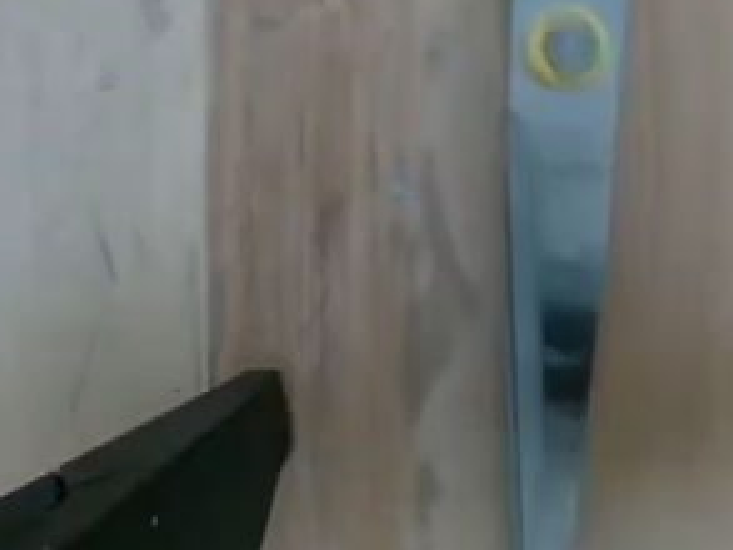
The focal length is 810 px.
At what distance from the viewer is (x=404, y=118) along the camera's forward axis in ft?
0.34

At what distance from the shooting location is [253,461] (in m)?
0.10

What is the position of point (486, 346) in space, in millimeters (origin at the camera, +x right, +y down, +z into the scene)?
(16, 9, 106)

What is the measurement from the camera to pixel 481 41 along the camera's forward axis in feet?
0.33

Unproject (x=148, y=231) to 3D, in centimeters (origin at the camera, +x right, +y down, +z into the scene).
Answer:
(-2.6, -0.6, 10.4)

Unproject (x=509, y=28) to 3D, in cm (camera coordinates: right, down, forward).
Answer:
(1.8, -3.1, 10.1)

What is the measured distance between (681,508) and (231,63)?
8.4 cm

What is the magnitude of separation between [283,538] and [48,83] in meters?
0.06

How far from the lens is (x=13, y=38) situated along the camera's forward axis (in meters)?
0.10

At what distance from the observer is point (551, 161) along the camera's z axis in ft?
0.33

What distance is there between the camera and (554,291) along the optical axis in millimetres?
102

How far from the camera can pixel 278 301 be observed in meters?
0.10

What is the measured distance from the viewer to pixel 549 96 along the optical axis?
0.10 metres

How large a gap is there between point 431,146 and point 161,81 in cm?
3.4

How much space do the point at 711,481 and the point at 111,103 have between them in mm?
93

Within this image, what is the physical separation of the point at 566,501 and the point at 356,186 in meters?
0.05

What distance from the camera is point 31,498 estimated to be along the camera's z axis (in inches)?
2.91

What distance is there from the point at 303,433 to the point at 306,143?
0.04m
